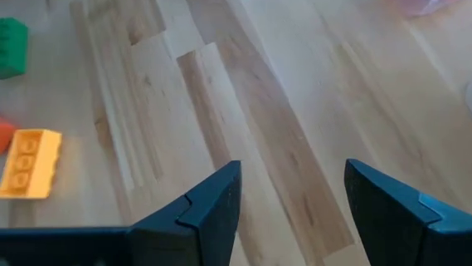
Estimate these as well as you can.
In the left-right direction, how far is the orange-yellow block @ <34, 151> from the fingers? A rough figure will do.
left: 24 cm

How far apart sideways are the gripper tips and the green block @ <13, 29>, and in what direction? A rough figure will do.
left: 31 cm

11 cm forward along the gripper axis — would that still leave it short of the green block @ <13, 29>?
yep

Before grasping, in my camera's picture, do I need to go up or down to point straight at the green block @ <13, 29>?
up

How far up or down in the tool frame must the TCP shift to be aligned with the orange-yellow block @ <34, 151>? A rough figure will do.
down: 6 cm

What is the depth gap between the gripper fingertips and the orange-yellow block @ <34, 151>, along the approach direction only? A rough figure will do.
13 cm

